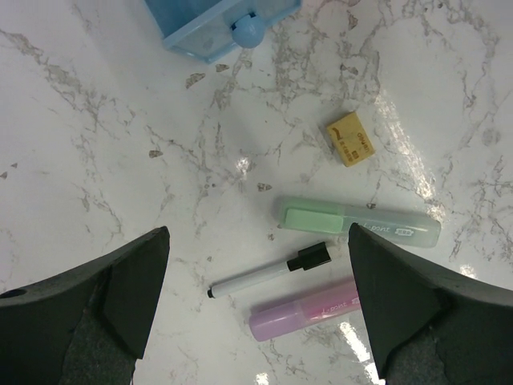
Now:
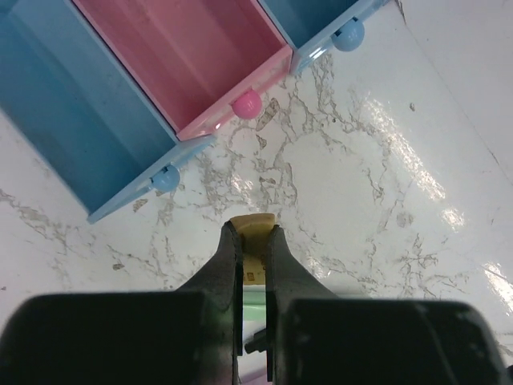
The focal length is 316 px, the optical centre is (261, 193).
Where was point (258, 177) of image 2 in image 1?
[339, 64]
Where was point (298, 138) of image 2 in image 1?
[394, 22]
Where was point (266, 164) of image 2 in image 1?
[351, 49]
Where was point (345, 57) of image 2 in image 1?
out of view
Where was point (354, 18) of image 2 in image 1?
out of view
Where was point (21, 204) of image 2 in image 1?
[49, 62]
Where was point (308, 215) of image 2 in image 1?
[386, 117]
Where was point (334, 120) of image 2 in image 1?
[440, 6]
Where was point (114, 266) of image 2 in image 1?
[150, 153]
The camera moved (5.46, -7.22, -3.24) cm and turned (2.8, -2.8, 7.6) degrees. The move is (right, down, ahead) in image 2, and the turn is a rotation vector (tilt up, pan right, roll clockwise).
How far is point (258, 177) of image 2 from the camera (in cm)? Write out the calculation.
Same point in image 1: (339, 64)
Lens distortion: small
With the camera's turn undone = (339, 64) rotated by (-2.8, 2.8, -7.6) degrees = (337, 70)
Shift in y = 70 - 177 = -107 px
Pixels from centre = 70 - 193 = -123 px
Depth = (focal length × move down - pixels from centre × move ahead) / shift = (316 × (-7.22) - (-123) × (-3.24)) / (-107) = (-2281.52 - 398.52) / (-107) = -2680.04 / (-107) = 25.0 cm
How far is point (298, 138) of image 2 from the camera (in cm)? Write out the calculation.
Same point in image 1: (394, 22)
Lens distortion: small
With the camera's turn undone = (394, 22) rotated by (-2.8, 2.8, -7.6) degrees = (386, 21)
Shift in y = 21 - 138 = -117 px
Pixels from centre = 21 - 193 = -172 px
Depth = (focal length × move down - pixels from centre × move ahead) / shift = (316 × (-7.22) - (-172) × (-3.24)) / (-117) = (-2281.52 - 557.28) / (-117) = -2838.8 / (-117) = 24.3 cm
